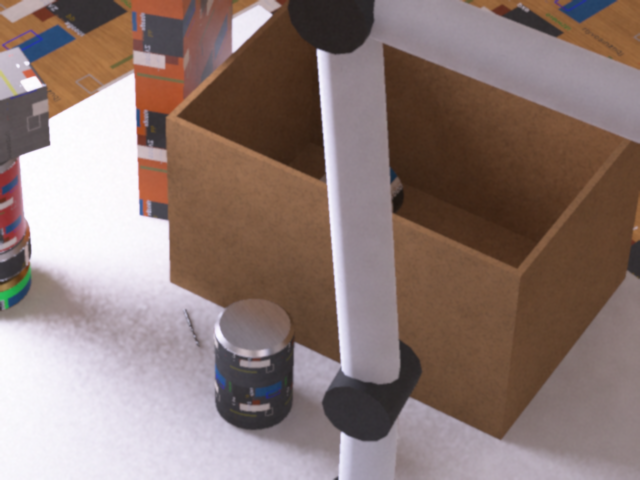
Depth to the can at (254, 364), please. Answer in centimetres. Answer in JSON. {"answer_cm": 221}
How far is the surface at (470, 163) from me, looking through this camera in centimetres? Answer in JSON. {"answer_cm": 245}
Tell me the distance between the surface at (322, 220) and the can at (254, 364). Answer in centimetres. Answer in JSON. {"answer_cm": 15}
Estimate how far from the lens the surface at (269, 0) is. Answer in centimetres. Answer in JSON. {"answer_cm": 398}
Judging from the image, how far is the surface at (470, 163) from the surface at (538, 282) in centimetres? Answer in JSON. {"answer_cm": 30}
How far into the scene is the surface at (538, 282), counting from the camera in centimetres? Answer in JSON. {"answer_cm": 218}
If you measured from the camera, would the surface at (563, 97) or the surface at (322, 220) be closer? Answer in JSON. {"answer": "surface at (563, 97)"}
